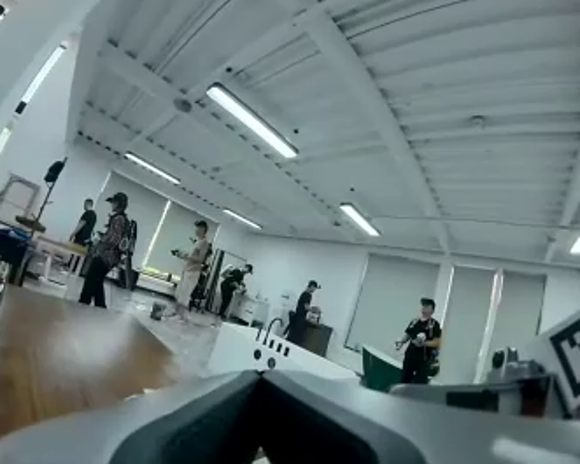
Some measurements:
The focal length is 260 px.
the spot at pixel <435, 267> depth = 469.2 centimetres
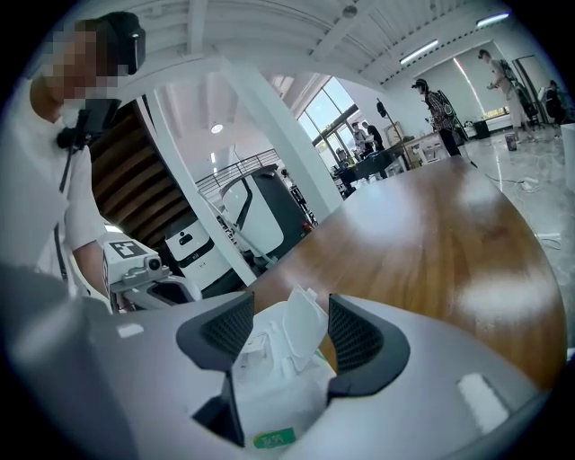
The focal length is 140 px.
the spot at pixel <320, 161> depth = 106.7 centimetres
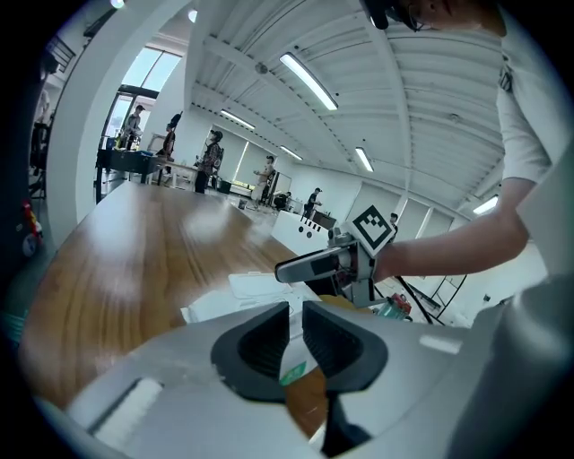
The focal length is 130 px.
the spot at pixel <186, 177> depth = 406.6 centimetres
